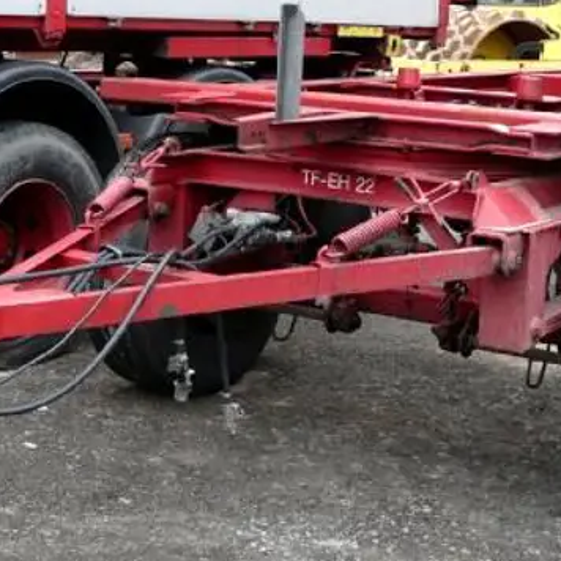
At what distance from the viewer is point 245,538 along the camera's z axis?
14.4 feet

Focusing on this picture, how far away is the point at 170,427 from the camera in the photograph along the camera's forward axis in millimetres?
5364

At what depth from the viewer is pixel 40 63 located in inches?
252

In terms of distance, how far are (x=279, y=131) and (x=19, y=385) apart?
2065 mm

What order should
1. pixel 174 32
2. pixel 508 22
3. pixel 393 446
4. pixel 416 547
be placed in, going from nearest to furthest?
pixel 416 547 → pixel 393 446 → pixel 174 32 → pixel 508 22

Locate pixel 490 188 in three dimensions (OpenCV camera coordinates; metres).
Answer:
(0.64, -0.28, 4.38)

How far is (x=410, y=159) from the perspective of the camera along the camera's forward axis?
470cm

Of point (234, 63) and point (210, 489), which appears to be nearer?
point (210, 489)

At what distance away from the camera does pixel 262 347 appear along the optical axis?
6049 mm

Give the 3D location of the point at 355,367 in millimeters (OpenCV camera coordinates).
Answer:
(328, 383, 6300)

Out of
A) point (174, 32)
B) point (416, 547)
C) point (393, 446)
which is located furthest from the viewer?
point (174, 32)

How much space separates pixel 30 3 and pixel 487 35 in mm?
9121

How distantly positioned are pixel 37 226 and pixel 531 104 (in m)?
2.40

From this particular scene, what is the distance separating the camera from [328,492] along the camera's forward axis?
478 cm

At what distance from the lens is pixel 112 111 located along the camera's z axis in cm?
748

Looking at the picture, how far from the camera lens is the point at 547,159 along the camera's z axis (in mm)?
4428

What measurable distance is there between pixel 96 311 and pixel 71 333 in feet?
0.35

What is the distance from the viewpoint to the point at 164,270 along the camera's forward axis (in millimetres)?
4239

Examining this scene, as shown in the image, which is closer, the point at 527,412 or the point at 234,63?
the point at 527,412

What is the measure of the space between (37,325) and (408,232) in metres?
1.64

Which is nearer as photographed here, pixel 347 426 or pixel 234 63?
pixel 347 426

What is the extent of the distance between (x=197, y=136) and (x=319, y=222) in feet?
2.16

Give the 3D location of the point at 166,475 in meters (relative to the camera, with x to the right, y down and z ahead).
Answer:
(-0.39, 0.66, 4.90)
